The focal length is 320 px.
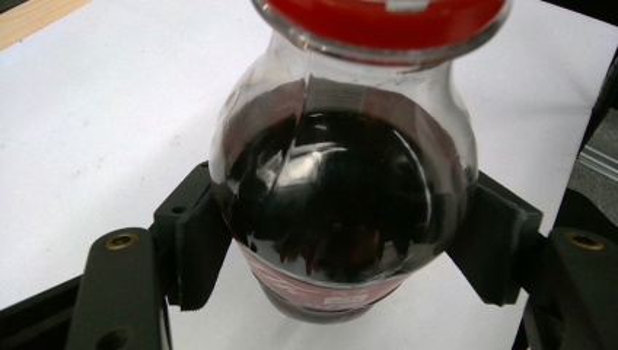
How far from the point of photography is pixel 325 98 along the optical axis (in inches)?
2.55

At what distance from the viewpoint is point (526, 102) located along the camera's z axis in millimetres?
291

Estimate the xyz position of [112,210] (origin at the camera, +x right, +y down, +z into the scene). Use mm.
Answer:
(-144, 26, 230)

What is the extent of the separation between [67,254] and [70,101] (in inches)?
5.71

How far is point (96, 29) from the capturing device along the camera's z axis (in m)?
0.33

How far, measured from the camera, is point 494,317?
0.20 m

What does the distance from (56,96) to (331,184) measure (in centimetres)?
32.4

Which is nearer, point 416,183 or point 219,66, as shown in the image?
point 416,183

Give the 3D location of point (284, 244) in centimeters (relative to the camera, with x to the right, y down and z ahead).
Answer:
(-0.6, 1.6, 7.3)

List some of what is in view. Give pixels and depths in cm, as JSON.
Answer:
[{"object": "small cola bottle", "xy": [343, 197], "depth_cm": 6.8}]

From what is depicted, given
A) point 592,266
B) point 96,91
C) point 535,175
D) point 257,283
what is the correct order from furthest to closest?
point 96,91 > point 535,175 > point 257,283 > point 592,266

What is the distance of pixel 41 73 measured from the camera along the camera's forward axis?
295 mm

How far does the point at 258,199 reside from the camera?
72 mm

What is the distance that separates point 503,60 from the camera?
0.32 m

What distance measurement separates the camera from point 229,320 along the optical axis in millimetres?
197

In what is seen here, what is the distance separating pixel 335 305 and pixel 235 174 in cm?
4.8

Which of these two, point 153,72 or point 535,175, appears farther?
point 153,72

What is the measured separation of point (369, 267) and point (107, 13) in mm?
404
